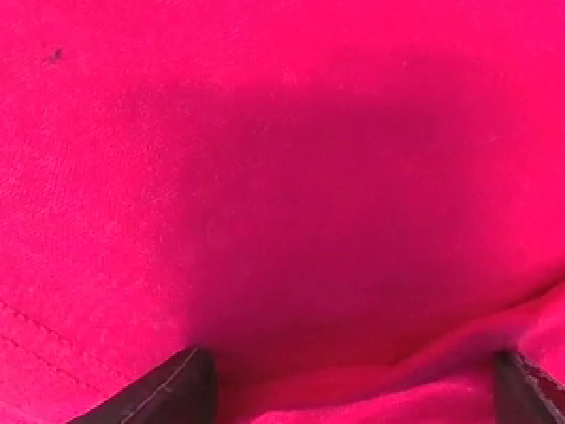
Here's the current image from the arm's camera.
What distance separates the surface at column 434, row 283 from the surface at column 55, row 293 (centimetres)? Return JSON.
=> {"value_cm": 7}
What's the 3D distance the surface at column 236, row 83 to the surface at column 479, row 325 (centimetres)? Return JSON.
=> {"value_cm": 6}
Can you see whether the surface at column 55, row 293 or the surface at column 236, row 83 is farther from the camera? Return JSON.
=> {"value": "surface at column 55, row 293"}
How far is the surface at column 392, row 198 from where the picture was taken (centimetres)? Return JSON.
=> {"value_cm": 13}
What's the distance from my viewpoint to the surface at column 481, row 159 (centimetres)? Return JSON.
=> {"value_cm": 12}
How far from the camera would you say the surface at column 479, row 325 is (centimetres)? Return JSON.
=> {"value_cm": 13}
What's the depth to the surface at column 106, row 287 (centimetres)? Return JSON.
=> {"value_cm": 14}
